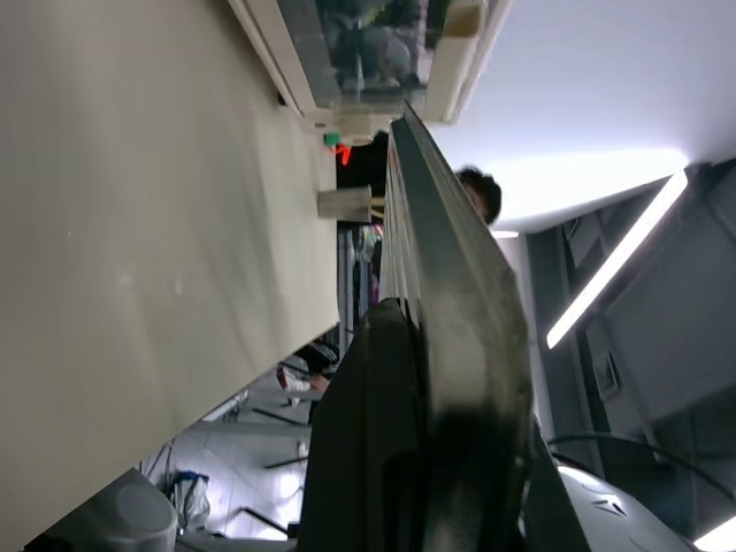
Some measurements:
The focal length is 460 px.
Which is farther from the spot the photo was taken from, the surface at (432, 115) or the surface at (121, 243)? Reply in plain English.
Looking at the surface at (432, 115) and the surface at (121, 243), the one further back is the surface at (432, 115).
Estimate depth: the surface at (137, 185). Report lengths in centimetres. Reply in plain English.
The surface at (137, 185) lies at roughly 20.2 centimetres from the camera.
Tell me how far into the scene the surface at (128, 248) sits, measured from the camera. Report lengths in centimetres. Reply in plain English.
Along the camera's viewing axis, the surface at (128, 248) is 19.7 centimetres out.
Please determine how far apart the surface at (167, 388) and the surface at (245, 231) are. Report lengths in centimetres. Reply in plain English.
The actual distance between the surface at (167, 388) and the surface at (245, 231) is close to 13.8 centimetres.
What depth does the camera see the surface at (238, 193) at, in centimetres? Reply in plain English.
The camera sees the surface at (238, 193) at a depth of 31.8 centimetres.
Pick the nearer of the surface at (245, 231) and the surface at (167, 388). Reply in plain English.
From the camera's viewpoint, the closer of the surface at (245, 231) and the surface at (167, 388) is the surface at (167, 388).
Distance of the surface at (238, 193) relative to the surface at (121, 243), in centimetres? Reply in plain English.
The straight-line distance between the surface at (121, 243) and the surface at (238, 193) is 13.5 centimetres.
What's the straight distance from the surface at (137, 185) over to the surface at (432, 115), in centimetres? Reply in plain English.
Going straight from the surface at (137, 185) to the surface at (432, 115) covers 36.2 centimetres.
